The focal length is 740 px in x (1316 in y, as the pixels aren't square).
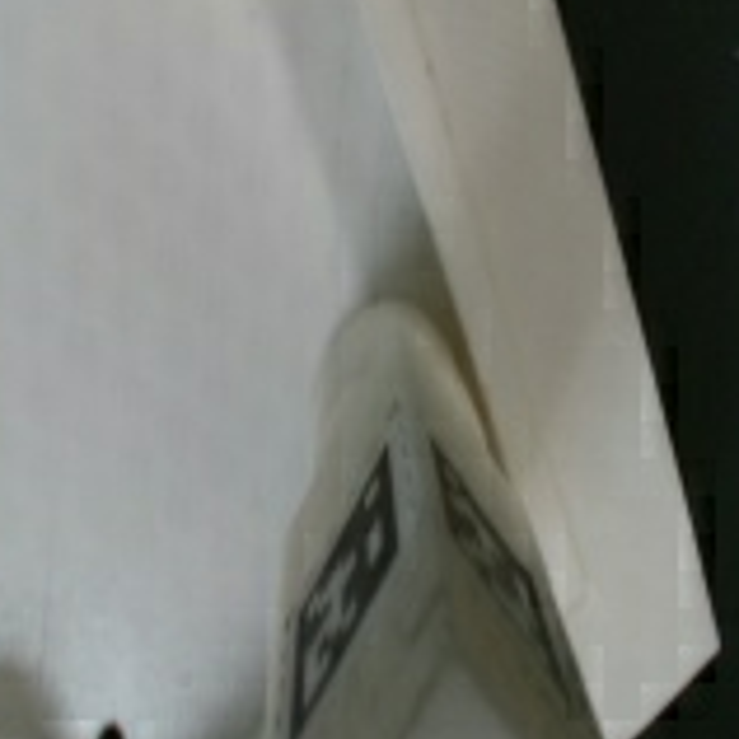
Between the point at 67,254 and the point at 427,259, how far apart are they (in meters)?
0.072

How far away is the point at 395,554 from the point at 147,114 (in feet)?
0.283

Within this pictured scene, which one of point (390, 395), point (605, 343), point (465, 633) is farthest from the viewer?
point (605, 343)

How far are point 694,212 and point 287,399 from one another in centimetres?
8.9

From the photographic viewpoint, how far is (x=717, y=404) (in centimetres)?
16.3

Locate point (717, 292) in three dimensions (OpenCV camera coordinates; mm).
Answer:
(75, -9, 159)

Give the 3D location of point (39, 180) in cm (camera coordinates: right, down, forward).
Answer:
(-6.4, -2.1, 14.7)

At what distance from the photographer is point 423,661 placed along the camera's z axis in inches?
2.67

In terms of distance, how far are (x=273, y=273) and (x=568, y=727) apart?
8.8 cm

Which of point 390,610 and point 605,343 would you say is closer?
point 390,610

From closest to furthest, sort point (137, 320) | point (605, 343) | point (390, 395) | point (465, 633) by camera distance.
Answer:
1. point (465, 633)
2. point (390, 395)
3. point (605, 343)
4. point (137, 320)

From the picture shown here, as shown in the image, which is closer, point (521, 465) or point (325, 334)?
point (521, 465)

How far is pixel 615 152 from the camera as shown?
0.504ft

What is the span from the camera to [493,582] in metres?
0.088

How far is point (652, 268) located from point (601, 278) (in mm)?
35

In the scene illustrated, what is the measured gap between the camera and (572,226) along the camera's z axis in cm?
12.7

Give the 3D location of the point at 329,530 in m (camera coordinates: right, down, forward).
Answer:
(-0.006, 0.014, 0.110)

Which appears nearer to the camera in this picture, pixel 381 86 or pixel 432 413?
pixel 432 413

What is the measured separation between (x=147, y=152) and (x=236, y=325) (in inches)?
1.00

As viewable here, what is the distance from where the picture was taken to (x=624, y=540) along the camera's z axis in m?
0.137

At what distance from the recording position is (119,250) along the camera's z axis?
150mm

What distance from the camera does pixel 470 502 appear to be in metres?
0.101

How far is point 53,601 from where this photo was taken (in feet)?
0.522
